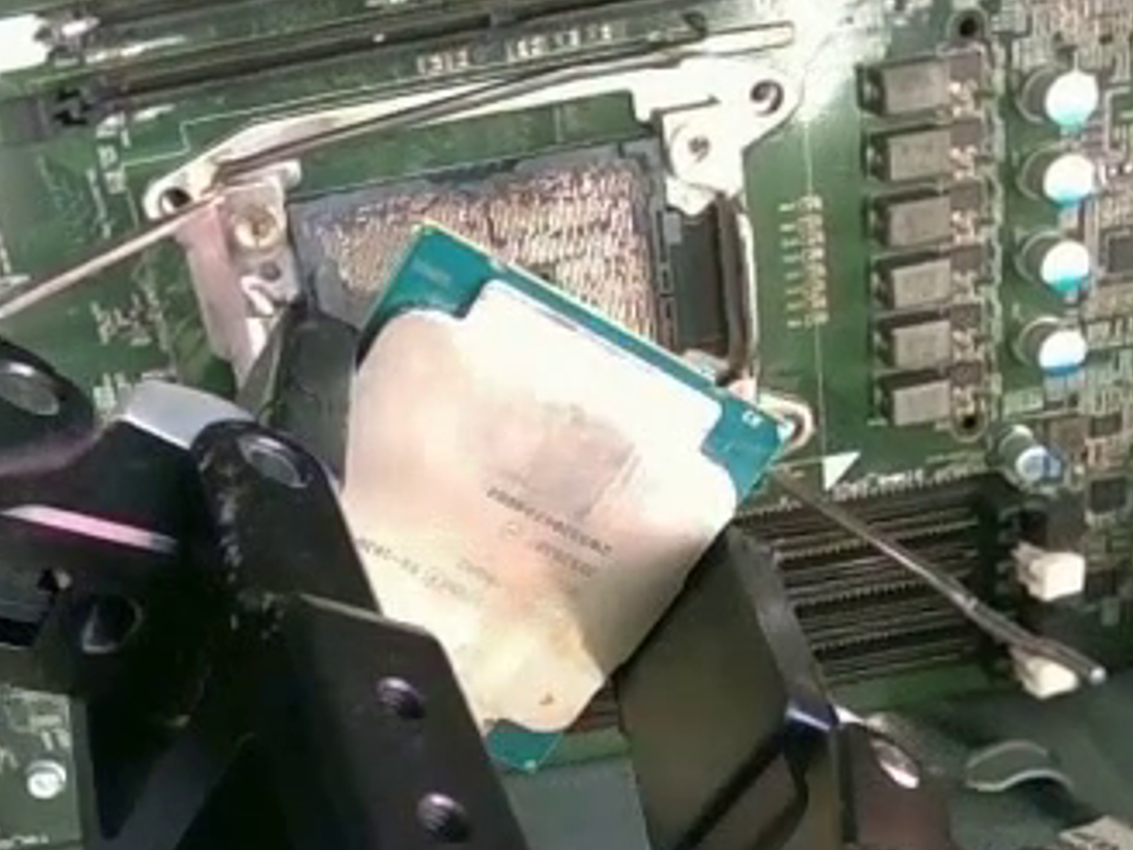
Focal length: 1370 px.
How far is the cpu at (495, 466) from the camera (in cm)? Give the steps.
True size ≈ 4.3 cm
Edges: (359, 357), (666, 604)
Size in the image = √((666 − 359)² + (604 − 357)²) = 394 px
Distance from the camera = focal length × true size ÷ size in the image = 1370 × 4.3 ÷ 394 = 15.0 cm
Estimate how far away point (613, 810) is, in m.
0.258
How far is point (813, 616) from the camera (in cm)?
25.6
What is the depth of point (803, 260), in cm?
22.7
